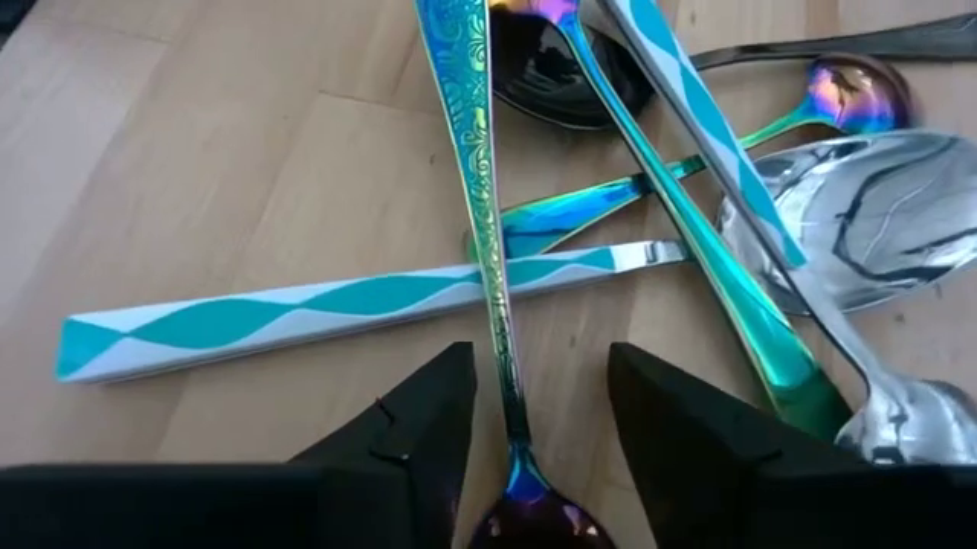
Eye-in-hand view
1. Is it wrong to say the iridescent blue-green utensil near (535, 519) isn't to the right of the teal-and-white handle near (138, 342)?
Yes
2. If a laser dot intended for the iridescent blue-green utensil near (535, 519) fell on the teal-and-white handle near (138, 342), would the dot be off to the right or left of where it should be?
Left
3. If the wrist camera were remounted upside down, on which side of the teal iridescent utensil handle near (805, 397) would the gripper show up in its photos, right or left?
Right
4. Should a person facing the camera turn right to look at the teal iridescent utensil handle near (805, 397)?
No
